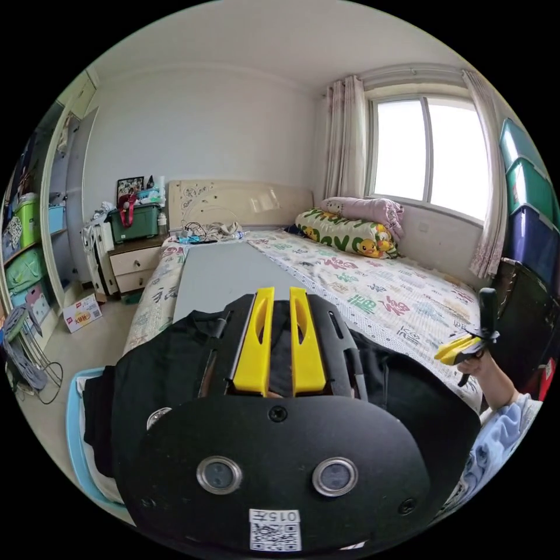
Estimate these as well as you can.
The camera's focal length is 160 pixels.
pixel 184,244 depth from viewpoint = 138 centimeters.
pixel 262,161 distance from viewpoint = 215 centimeters.
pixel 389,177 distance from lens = 181 centimeters.
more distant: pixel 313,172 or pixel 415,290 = Pixel 313,172.
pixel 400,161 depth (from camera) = 156 centimeters.
